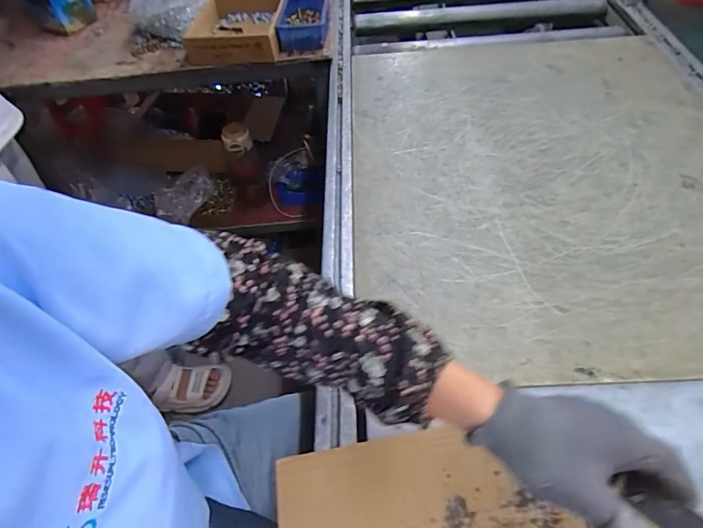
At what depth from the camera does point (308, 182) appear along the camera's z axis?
126.6 centimetres

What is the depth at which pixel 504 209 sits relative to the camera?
59.1 centimetres

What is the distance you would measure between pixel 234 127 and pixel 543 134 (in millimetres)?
779

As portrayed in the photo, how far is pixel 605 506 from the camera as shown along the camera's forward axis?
252 mm

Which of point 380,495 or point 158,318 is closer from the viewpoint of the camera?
point 158,318

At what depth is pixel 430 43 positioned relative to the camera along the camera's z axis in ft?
2.927

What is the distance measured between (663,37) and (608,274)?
2.076 ft

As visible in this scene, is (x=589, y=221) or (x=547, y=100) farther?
(x=547, y=100)

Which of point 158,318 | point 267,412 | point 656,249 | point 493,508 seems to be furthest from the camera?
point 267,412

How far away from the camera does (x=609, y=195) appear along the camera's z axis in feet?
1.950

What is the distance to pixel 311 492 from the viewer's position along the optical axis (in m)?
0.405

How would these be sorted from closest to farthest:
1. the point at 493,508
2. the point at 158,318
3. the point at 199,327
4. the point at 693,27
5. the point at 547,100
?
1. the point at 158,318
2. the point at 199,327
3. the point at 493,508
4. the point at 547,100
5. the point at 693,27

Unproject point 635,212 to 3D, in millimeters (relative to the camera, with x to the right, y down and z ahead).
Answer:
(387, -71, 573)

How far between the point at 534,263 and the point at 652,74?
1.693 ft

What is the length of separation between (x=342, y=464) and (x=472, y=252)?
297 mm

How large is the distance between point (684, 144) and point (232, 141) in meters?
0.940

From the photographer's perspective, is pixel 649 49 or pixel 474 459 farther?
pixel 649 49

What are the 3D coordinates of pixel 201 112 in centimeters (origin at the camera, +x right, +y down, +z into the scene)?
(-48.0, -48.6, 135.7)

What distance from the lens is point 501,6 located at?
3.257 ft

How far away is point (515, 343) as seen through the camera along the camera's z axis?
0.478 meters

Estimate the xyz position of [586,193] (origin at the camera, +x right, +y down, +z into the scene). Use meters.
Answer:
(0.335, -0.100, 0.598)

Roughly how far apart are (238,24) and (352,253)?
670 millimetres

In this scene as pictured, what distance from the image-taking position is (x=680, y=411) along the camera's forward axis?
1.397ft
